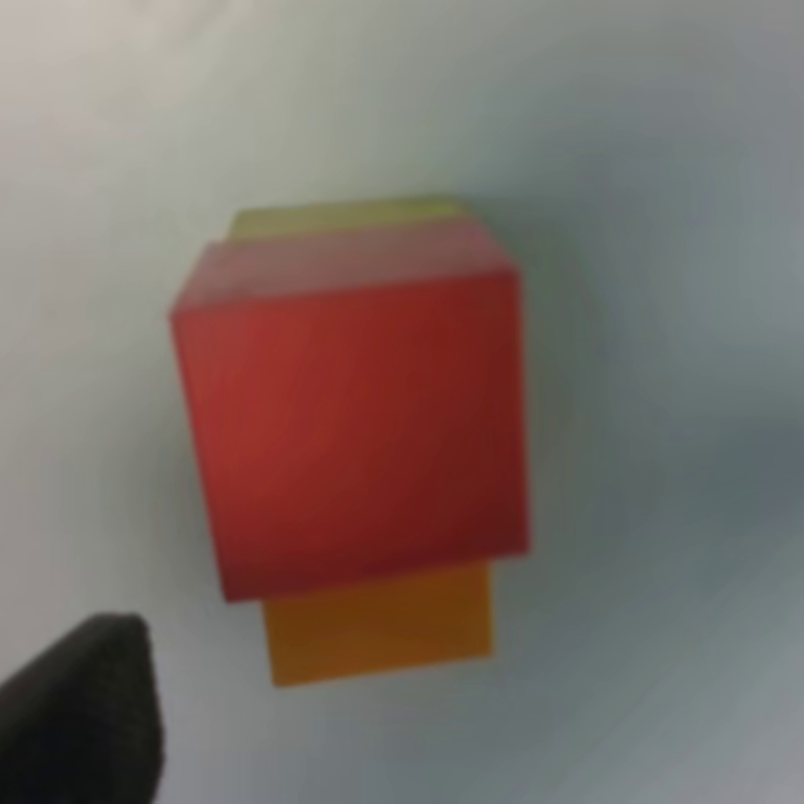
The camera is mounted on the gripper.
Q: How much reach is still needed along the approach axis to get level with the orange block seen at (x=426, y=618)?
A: About 0.046 metres.
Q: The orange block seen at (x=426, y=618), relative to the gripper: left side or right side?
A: Left.
